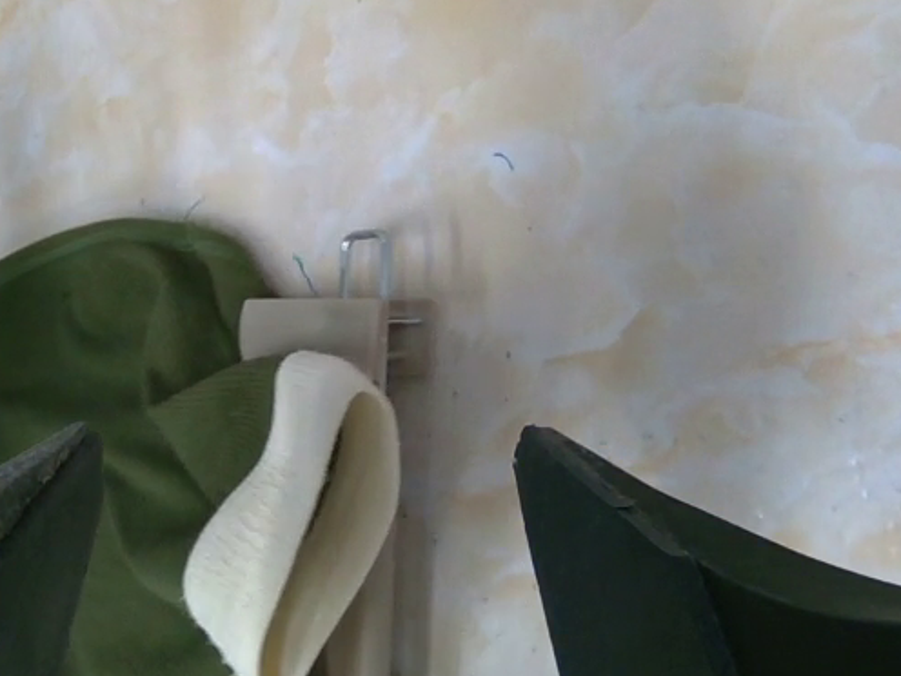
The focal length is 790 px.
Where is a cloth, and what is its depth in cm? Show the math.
Location: (280, 564)
Endpoints: (201, 536), (361, 582)
Size in pixels = sqrt((361 - 201)^2 + (582 - 536)^2) = 166 px
Real size: about 3.9 cm
Depth = focal length * real size / size in pixels = 790 * 3.9 / 166 = 18.6 cm
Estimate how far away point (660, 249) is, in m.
0.18
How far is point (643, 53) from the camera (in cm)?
18.3
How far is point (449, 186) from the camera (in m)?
0.21
